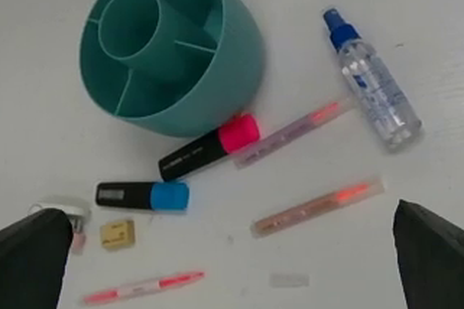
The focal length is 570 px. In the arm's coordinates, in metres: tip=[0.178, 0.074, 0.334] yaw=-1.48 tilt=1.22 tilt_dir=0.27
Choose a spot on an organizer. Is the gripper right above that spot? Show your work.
Organizer: at (171, 44)
Spot straight below the gripper: (438, 283)
Gap right in the picture ≈ -0.168 m
Gap up in the picture ≈ 0.187 m
Picture right, in the arm's axes = (cos(yaw), sin(yaw)) = (cos(-1.48), sin(-1.48)) = (0.091, -0.996)
Picture up, in the arm's axes = (-sin(yaw), cos(yaw)) = (0.996, 0.091)
Move = gap right × picture right + gap up × picture up = -0.168 × (0.091, -0.996) + 0.187 × (0.996, 0.091) = (0.171, 0.184) m
Target = tip + move = (0.178, 0.074) + (0.171, 0.184) = (0.349, 0.258) m
Distance to move = √(0.171² + 0.184²) = 0.251 m
Lined up (within 0.02 m)? 0.251 ≥ 0.02, so no
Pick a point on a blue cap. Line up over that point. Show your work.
Blue cap: at (168, 195)
Spot straight below the gripper: (438, 283)
Gap right in the picture ≈ -0.226 m
Gap up in the picture ≈ 0.087 m
Picture right, in the arm's axes = (cos(yaw), sin(yaw)) = (cos(-1.48), sin(-1.48)) = (0.091, -0.996)
Picture up, in the arm's axes = (-sin(yaw), cos(yaw)) = (0.996, 0.091)
Move = gap right × picture right + gap up × picture up = -0.226 × (0.091, -0.996) + 0.087 × (0.996, 0.091) = (0.066, 0.233) m
Target = tip + move = (0.178, 0.074) + (0.066, 0.233) = (0.244, 0.307) m
Distance to move = √(0.066² + 0.233²) = 0.242 m
Lined up before the move (within 0.02 m)? 0.242 ≥ 0.02, so no
